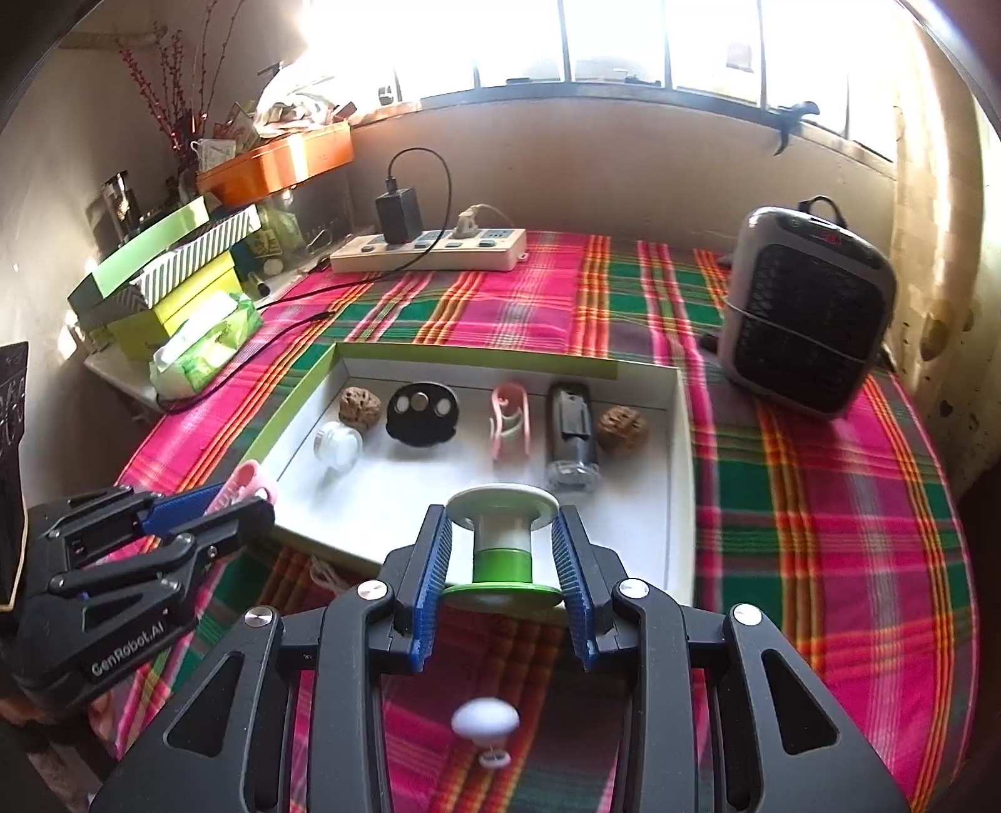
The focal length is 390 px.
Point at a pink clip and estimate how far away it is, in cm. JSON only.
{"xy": [508, 402], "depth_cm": 23.2}
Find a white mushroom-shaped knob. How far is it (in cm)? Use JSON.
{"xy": [485, 721], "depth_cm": 11.1}
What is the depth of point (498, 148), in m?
0.476
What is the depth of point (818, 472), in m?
0.186
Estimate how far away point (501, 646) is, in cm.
15.1
